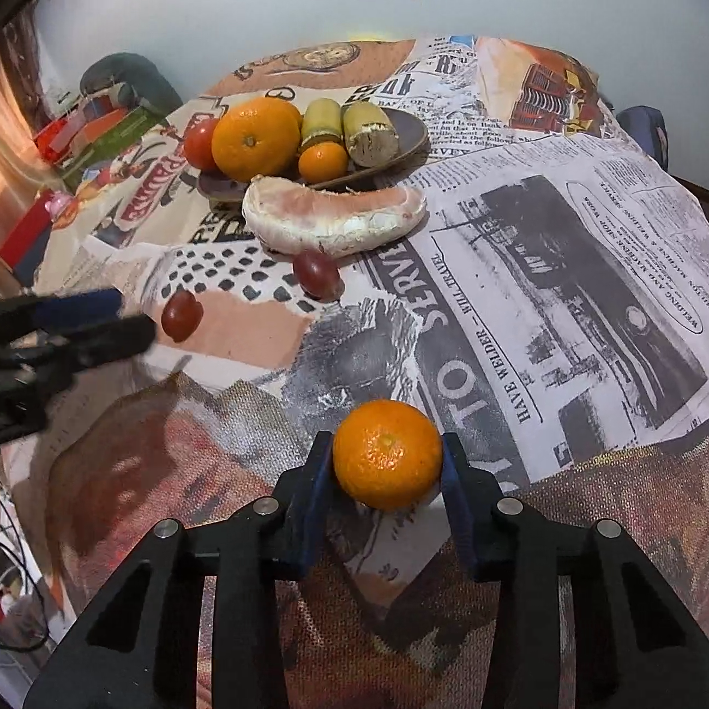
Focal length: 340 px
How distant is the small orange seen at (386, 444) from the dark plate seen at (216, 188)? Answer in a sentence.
A string stretched from the dark plate seen at (216, 188) to the small orange seen at (386, 444) would measure 24.0 cm.
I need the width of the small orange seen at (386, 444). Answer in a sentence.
The small orange seen at (386, 444) is approximately 3.5 cm in width.
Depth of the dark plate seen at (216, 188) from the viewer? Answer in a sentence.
The dark plate seen at (216, 188) has a depth from the camera of 21.8 cm.
